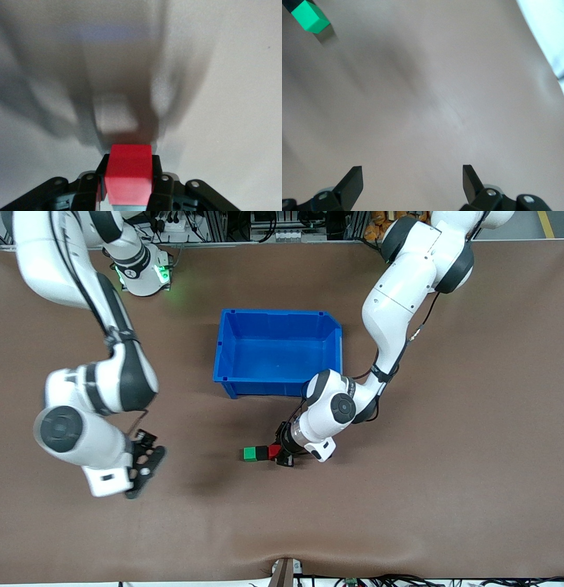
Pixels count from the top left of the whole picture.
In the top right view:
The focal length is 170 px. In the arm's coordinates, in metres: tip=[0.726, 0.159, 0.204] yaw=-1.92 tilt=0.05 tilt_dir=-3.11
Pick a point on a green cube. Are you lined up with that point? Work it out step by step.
Green cube: at (309, 16)
Going straight down, the gripper lands at: (416, 119)
Error right in the image: about -0.175 m
Error up in the image: about 0.191 m
Image right, in the arm's axes = (cos(yaw), sin(yaw)) = (cos(-1.92), sin(-1.92)) = (-0.342, -0.940)
Image up, in the arm's axes = (-sin(yaw), cos(yaw)) = (0.940, -0.342)
Move = error right * image right + error up * image up = -0.175 * (-0.342, -0.940) + 0.191 * (0.940, -0.342) = (0.239, 0.099) m
Goal = tip + move = (0.726, 0.159) + (0.239, 0.099) = (0.965, 0.258) m
Length of the move = sqrt(0.239^2 + 0.099^2) = 0.259 m
Lined up (within 0.02 m)? 0.259 >= 0.02, so no
